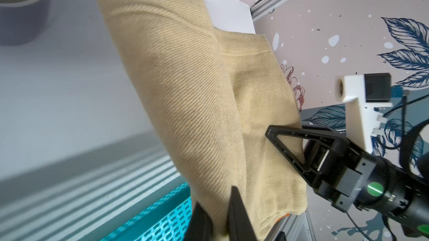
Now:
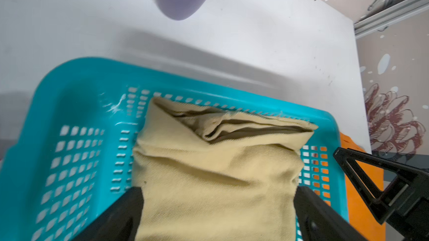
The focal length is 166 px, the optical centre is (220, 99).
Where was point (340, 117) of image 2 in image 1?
hidden
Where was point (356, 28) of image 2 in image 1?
[252, 12]
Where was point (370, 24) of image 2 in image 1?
[263, 7]
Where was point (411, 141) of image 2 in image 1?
[298, 101]
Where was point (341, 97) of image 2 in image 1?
hidden
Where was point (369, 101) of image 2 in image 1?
hidden
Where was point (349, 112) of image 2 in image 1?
hidden
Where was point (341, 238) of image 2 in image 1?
on the gripper
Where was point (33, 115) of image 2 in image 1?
out of view
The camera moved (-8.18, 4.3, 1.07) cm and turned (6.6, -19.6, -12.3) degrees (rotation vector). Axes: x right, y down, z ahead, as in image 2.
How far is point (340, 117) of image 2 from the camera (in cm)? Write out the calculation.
Match in image 1: hidden, so can't triangulate
Depth by eye ~ 46.6 cm
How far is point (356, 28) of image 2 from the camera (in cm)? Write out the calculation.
Match in image 1: (252, 12)
Lens distortion: small, but non-square pixels can throw off triangulation
Depth by eye ~ 64.1 cm
